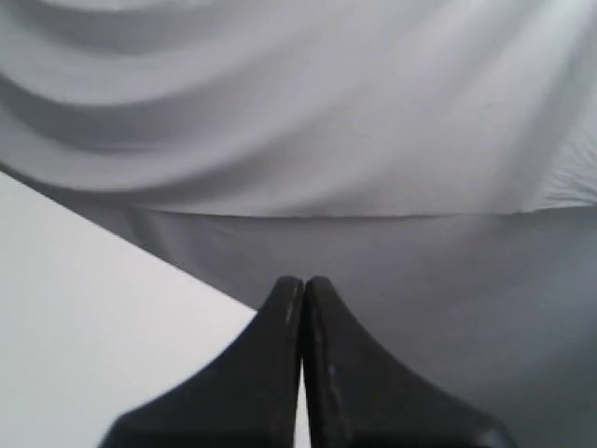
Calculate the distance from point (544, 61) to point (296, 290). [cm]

They're about 98.8 centimetres apart.

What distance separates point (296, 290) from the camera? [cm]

Close to 10.6 centimetres.

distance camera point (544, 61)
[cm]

Approximately 91.2 centimetres.

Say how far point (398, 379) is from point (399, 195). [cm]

It comes to 107.7 centimetres.

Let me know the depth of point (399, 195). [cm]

112.0 centimetres, roughly.

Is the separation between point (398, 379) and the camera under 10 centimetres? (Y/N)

Y

